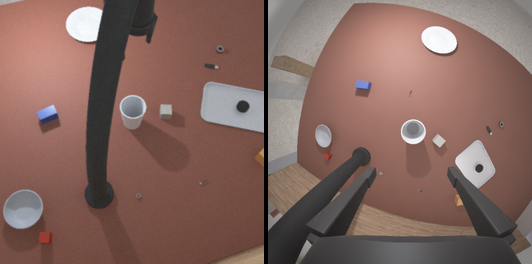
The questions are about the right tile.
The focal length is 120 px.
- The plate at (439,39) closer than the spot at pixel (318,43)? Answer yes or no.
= Yes
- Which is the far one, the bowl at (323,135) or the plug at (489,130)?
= bowl
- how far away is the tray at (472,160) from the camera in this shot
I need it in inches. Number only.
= 19.6
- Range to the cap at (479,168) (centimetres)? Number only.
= 48.5
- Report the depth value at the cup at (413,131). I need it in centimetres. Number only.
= 50.4
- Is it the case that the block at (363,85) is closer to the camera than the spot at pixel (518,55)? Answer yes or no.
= Yes
